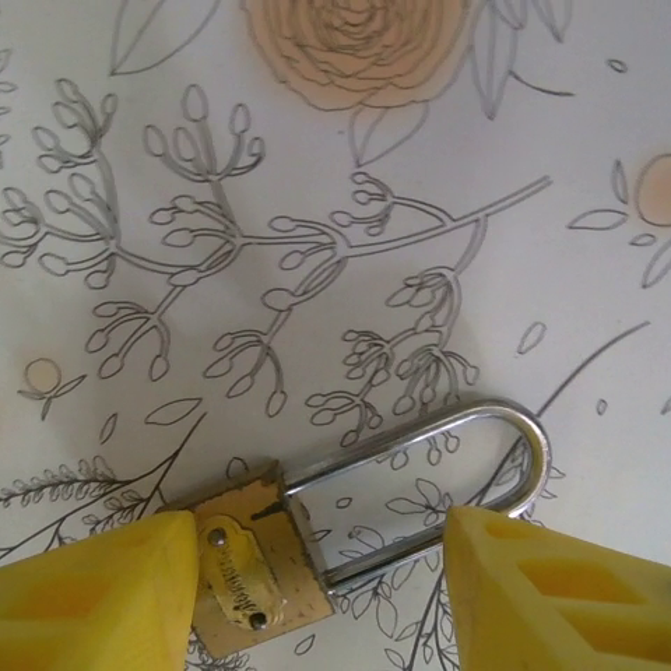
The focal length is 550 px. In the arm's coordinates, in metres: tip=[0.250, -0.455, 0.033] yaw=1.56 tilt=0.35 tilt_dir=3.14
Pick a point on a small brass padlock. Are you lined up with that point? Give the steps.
Small brass padlock: pixel (253, 566)
Going straight down, the gripper lands at: (316, 504)
Offset right in the picture ≈ -0.012 m
Offset up in the picture ≈ -0.010 m
Picture right, in the arm's axes = (cos(yaw), sin(yaw)) = (cos(1.56), sin(1.56)) = (0.011, 1.000)
Picture up, in the arm's axes = (-sin(yaw), cos(yaw)) = (-1.000, 0.011)
Move = offset right × picture right + offset up × picture up = -0.012 × (0.011, 1.000) + (-0.010) × (-1.000, 0.011) = (0.010, -0.012) m
New position = tip + move = (0.250, -0.455) + (0.010, -0.012) = (0.260, -0.467) m
Distance to move = √(0.010² + (-0.012)²) = 0.016 m
Lined up (within 0.02 m)? 0.016 < 0.02, so yes
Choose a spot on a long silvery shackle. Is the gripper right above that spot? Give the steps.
Long silvery shackle: pixel (526, 448)
Going straight down, the gripper lands at: (316, 504)
Offset right in the picture ≈ 0.041 m
Offset up in the picture ≈ 0.010 m
Picture right, in the arm's axes = (cos(yaw), sin(yaw)) = (cos(1.56), sin(1.56)) = (0.011, 1.000)
Picture up, in the arm's axes = (-sin(yaw), cos(yaw)) = (-1.000, 0.011)
Move = offset right × picture right + offset up × picture up = 0.041 × (0.011, 1.000) + 0.010 × (-1.000, 0.011) = (-0.010, 0.041) m
New position = tip + move = (0.250, -0.455) + (-0.010, 0.041) = (0.240, -0.414) m
Distance to move = √((-0.010)² + 0.041²) = 0.042 m
Lined up (within 0.02 m)? 0.042 ≥ 0.02, so no
